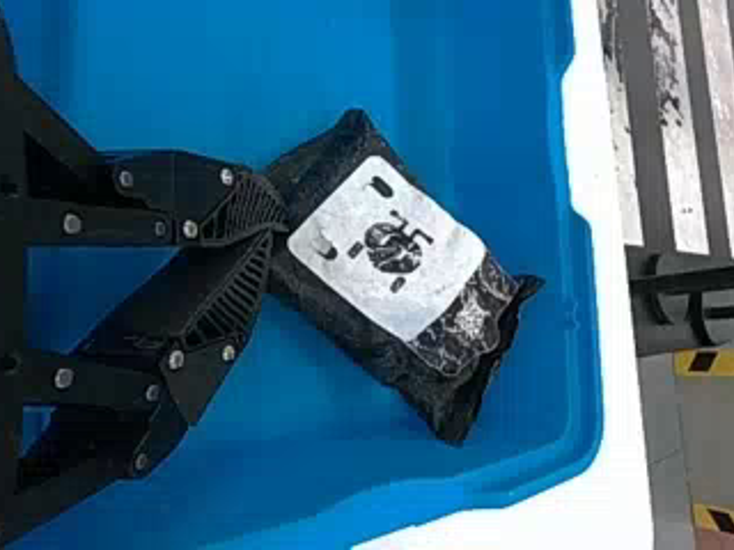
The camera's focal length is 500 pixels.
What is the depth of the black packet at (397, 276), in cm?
21.5
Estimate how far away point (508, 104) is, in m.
0.27
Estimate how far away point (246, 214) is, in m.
0.16
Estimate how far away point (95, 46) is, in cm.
17.5
